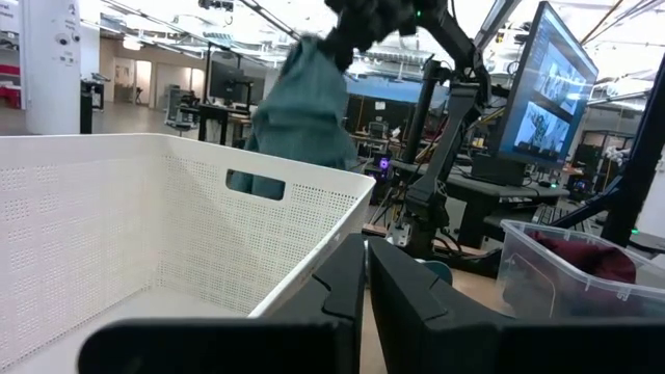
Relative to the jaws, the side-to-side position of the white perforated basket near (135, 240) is 10.0 inches left.
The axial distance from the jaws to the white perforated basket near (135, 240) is 10.4 inches.
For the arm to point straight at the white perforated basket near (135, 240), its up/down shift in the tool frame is 5.5 inches down.
